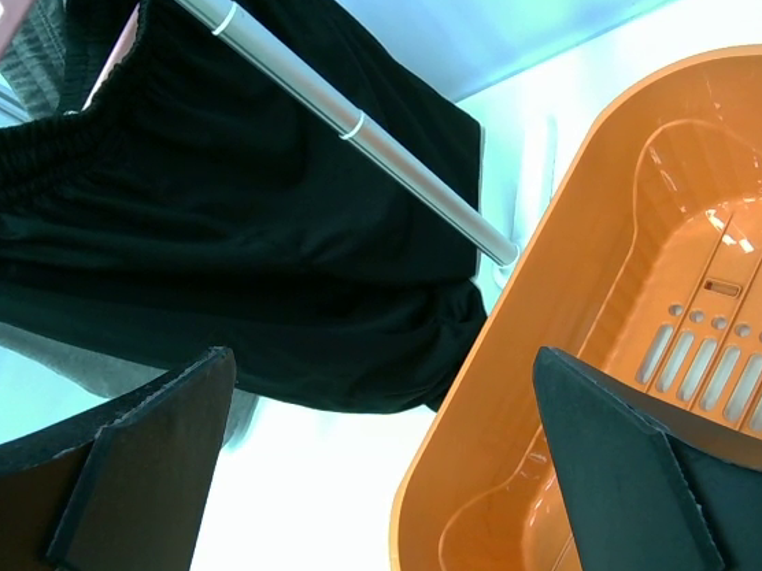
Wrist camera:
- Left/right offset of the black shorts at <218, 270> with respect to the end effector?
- 4.5in left to line up with the black shorts at <218, 270>.
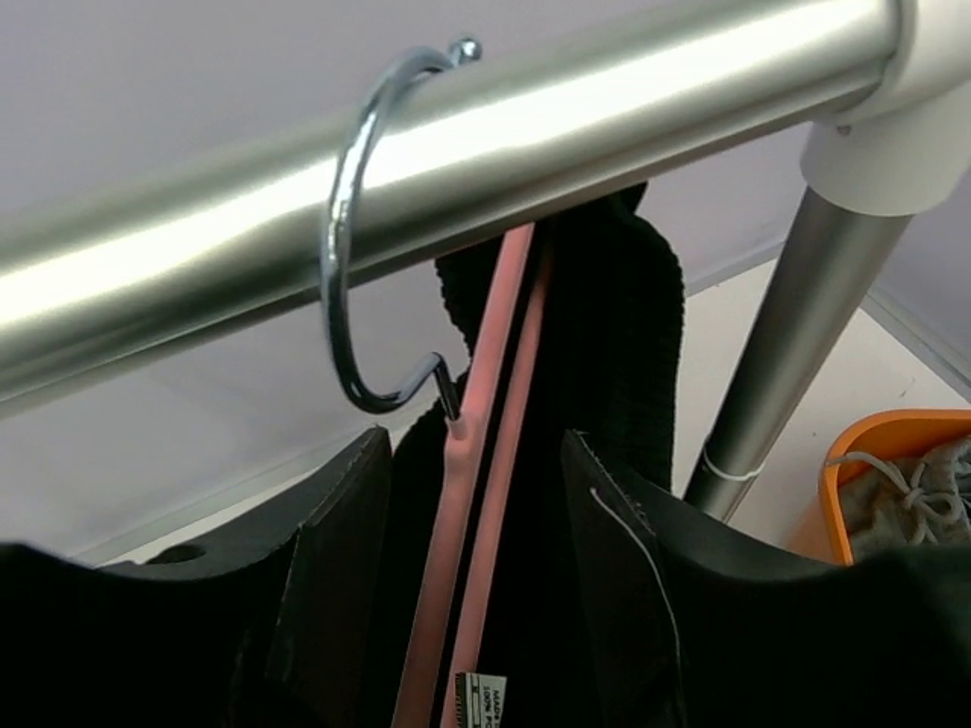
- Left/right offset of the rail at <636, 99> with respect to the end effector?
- 0.7in right to line up with the rail at <636, 99>.
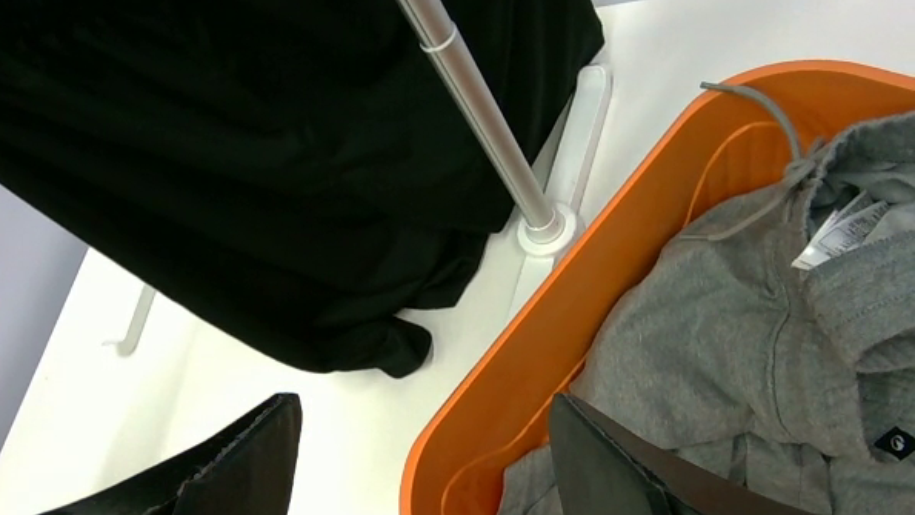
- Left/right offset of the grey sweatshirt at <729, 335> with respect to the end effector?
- 7.6in right to line up with the grey sweatshirt at <729, 335>.
